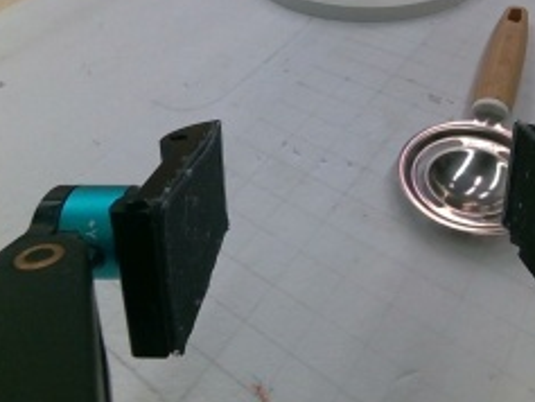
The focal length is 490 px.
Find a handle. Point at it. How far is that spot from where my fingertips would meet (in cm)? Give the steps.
Where the fingertips would meet: at (360, 164), depth ≈ 11.4 cm
Handle: at (502, 59), depth ≈ 29.1 cm
Ahead = object depth − fingertip depth = 29.1 − 11.4 = 17.7 cm
Right of the fingertips ≈ 10.0 cm
Down from the fingertips ≈ -5.1 cm
Total distance = √(ahead² + right² + down²) = √(17.7² + 10.0² + (-5.1)²) = 21.0 cm
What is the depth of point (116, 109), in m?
0.301
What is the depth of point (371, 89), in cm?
30.6
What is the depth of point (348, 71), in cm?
31.9
